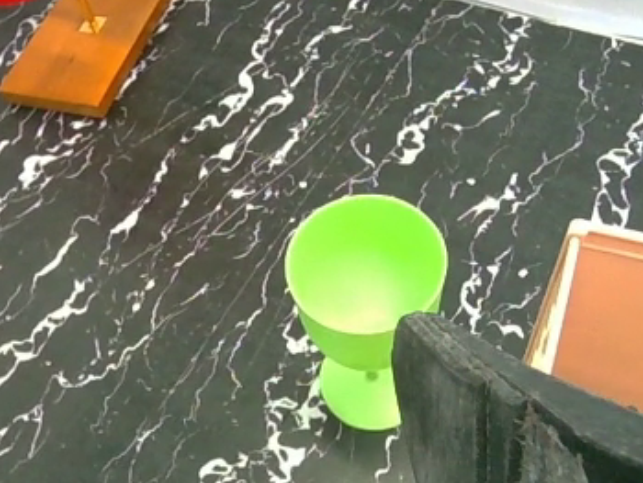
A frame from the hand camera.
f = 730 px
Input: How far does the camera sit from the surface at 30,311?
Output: 0.572 m
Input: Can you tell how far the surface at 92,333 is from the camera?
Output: 0.556 m
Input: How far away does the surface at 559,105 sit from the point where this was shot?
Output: 0.634 m
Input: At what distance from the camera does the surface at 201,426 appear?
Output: 0.509 m
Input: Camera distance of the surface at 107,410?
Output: 0.520 m
